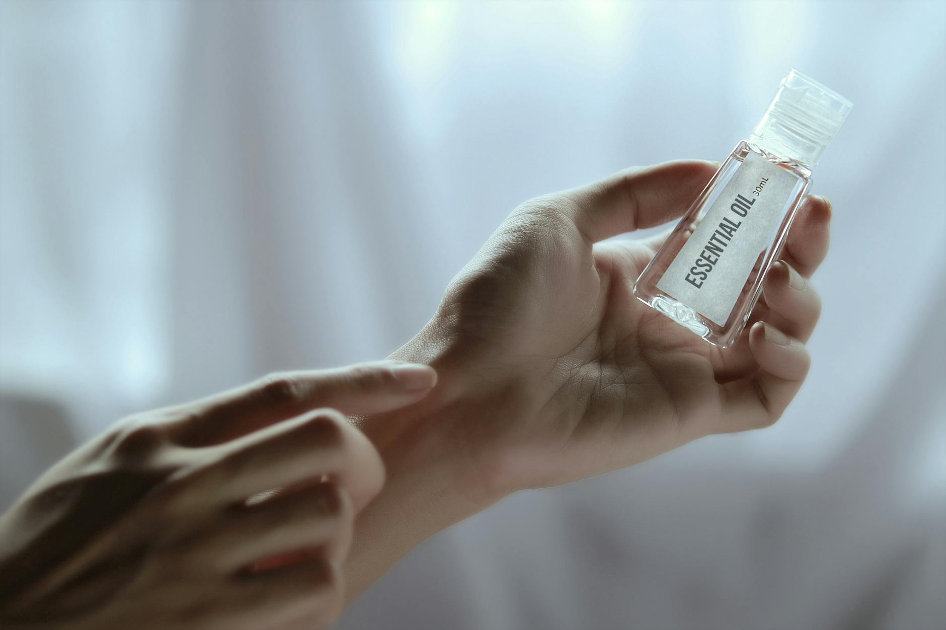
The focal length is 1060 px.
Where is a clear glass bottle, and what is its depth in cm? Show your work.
Pixel: (743, 215)
Opposite edges: (678, 323), (821, 86)
Size in the image = √((821 - 678)² + (323 - 86)²) = 277 px
Actual size ≈ 7.9 cm
Depth = focal length · actual size / size in the image = 1060 · 7.9 / 277 = 30.2 cm
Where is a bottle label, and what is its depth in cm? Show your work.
Pixel: (730, 239)
Opposite edges: (689, 304), (776, 167)
Size in the image = √((776 - 689)² + (304 - 167)²) = 162 px
Actual size ≈ 4.6 cm
Depth = focal length · actual size / size in the image = 1060 · 4.6 / 162 = 30.1 cm
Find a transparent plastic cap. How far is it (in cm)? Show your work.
Pixel: (801, 119)
Opposite edges: (769, 151), (833, 90)
Size in the image = √((833 - 769)² + (151 - 90)²) = 88 px
Actual size ≈ 2.5 cm
Depth = focal length · actual size / size in the image = 1060 · 2.5 / 88 = 30.1 cm
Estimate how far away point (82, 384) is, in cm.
42.6
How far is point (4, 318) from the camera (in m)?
0.422
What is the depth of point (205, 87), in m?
0.392
